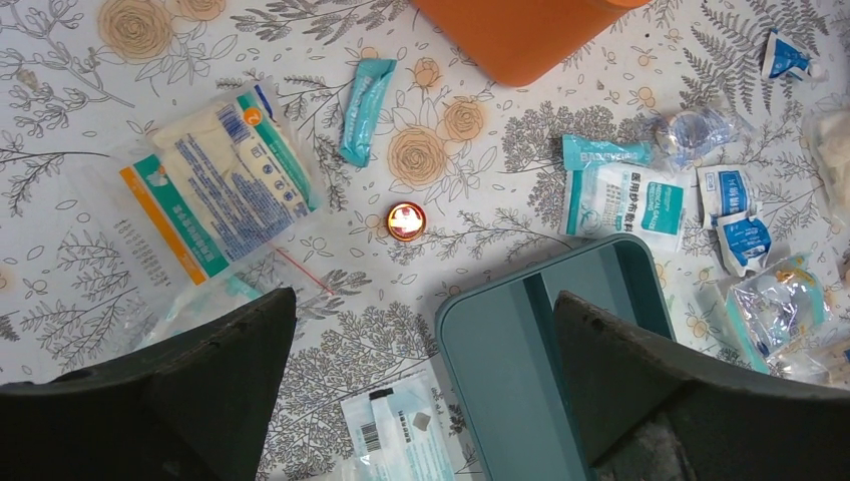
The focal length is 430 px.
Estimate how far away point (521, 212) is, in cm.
30.1
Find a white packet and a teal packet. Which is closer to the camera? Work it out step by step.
White packet: pixel (623, 197), depth ≈ 31.2 cm
Teal packet: pixel (376, 69), depth ≈ 27.3 cm
Depths: 27.3 < 31.2
Answer: teal packet
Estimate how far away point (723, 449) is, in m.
0.062
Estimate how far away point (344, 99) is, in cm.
27.6
